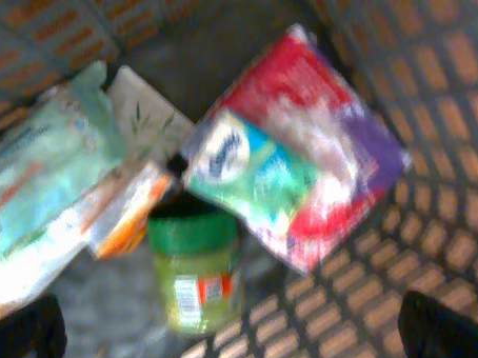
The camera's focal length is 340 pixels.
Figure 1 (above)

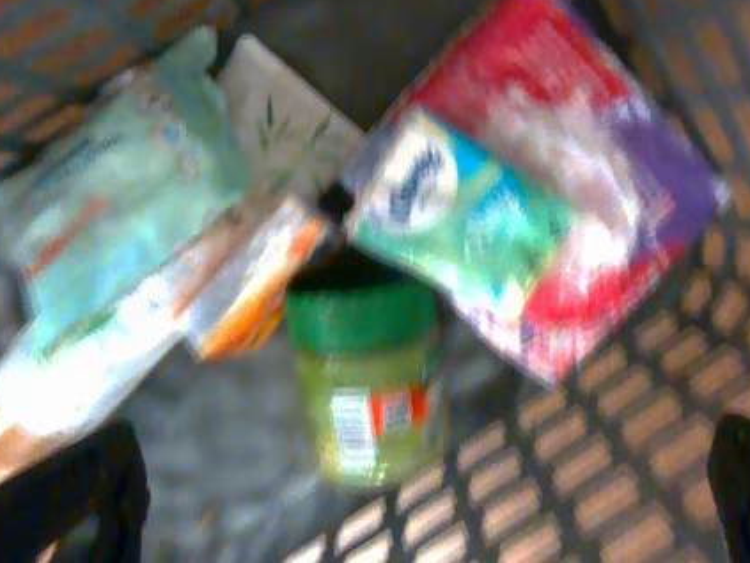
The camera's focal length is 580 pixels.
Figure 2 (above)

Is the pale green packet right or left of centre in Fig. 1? left
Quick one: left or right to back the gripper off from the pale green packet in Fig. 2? right
